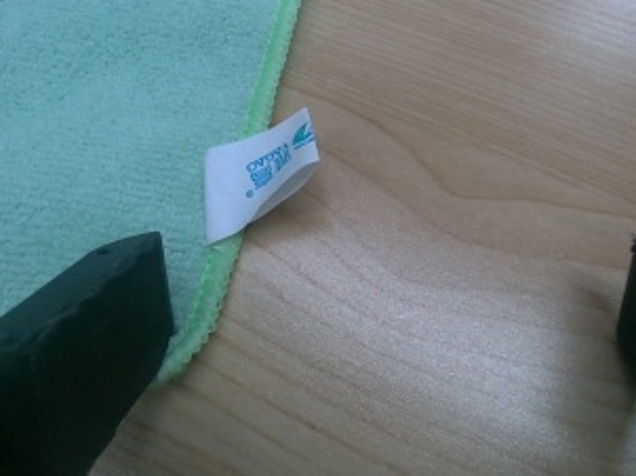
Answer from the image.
[request] Give me the range from the camera to the towel near 89,72. Measure in cm. Write numbers in words.
[reply] thirteen centimetres
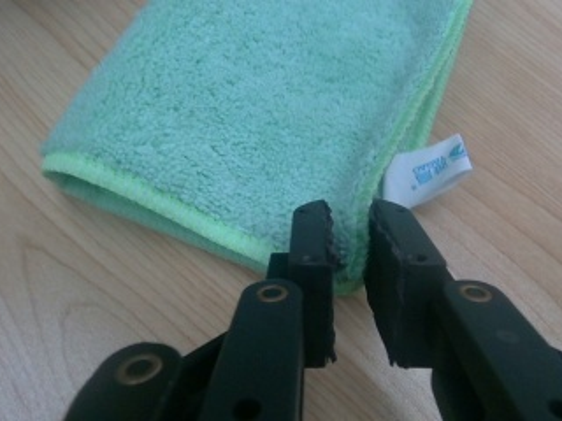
[request] Give me the range from the camera to the small white tag near 425,171. Measure in cm. Write numbers in words.
[reply] eleven centimetres
